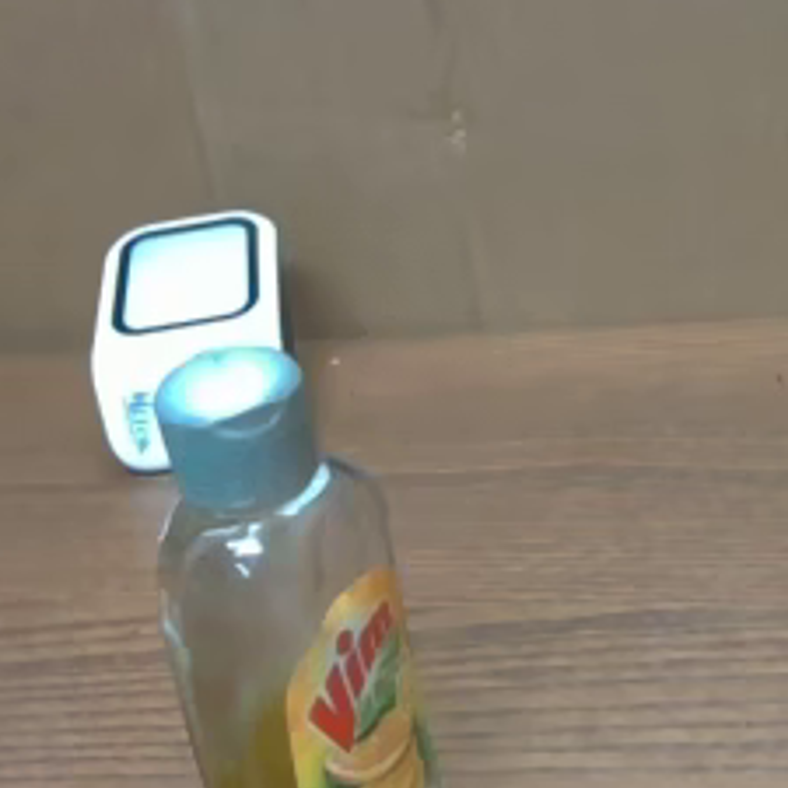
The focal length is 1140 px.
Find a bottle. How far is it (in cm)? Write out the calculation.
Location: (285, 611)
Edge pixels: (183, 699), (408, 647)
Apparent size = sqrt((408 - 183)^2 + (699 - 647)^2) = 231 px
Real size ≈ 5.1 cm
Depth = focal length * real size / apparent size = 1140 * 5.1 / 231 = 25.2 cm
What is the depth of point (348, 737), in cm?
25.4
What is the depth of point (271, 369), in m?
0.235
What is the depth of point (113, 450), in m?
0.578
